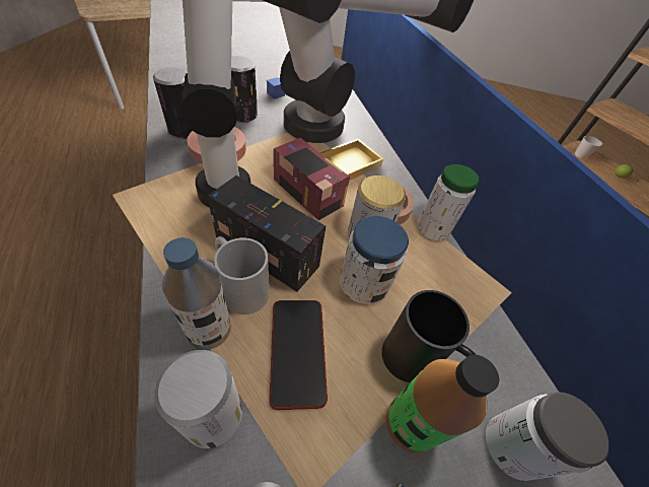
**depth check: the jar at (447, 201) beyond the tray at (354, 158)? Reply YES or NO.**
NO

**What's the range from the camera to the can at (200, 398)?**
29.3 cm

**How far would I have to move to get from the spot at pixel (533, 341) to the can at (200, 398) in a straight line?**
77.4 cm

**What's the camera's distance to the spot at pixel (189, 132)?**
70.7 cm

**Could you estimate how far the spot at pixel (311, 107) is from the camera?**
71.8 cm

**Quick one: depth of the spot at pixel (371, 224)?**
45.1 cm

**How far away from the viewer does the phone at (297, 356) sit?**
43.9 cm

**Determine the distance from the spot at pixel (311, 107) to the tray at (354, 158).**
14.2 cm

